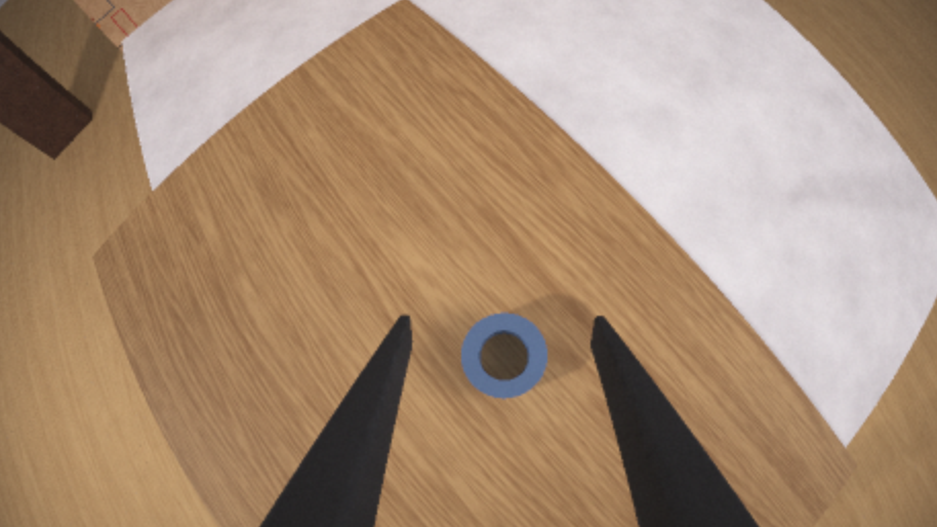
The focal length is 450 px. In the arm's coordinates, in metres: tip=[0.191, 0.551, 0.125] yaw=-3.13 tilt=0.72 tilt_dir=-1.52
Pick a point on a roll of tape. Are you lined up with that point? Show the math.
Roll of tape: pixel (497, 327)
Where the gripper would land if it went straight down: (502, 352)
Gap right in the picture ≈ -0.003 m
Gap up in the picture ≈ 0.015 m
Picture right, in the arm's axes = (cos(yaw), sin(yaw)) = (cos(-3.13), sin(-3.13)) = (-1.000, -0.012)
Picture up, in the arm's axes = (-sin(yaw), cos(yaw)) = (0.012, -1.000)
Move = gap right × picture right + gap up × picture up = -0.003 × (-1.000, -0.012) + 0.015 × (0.012, -1.000) = (0.003, -0.015) m
Goal = tip + move = (0.191, 0.551) + (0.003, -0.015) = (0.194, 0.536) m
Distance to move = √(0.003² + (-0.015)²) = 0.015 m
Lined up (within 0.02 m)? 0.015 < 0.02, so yes
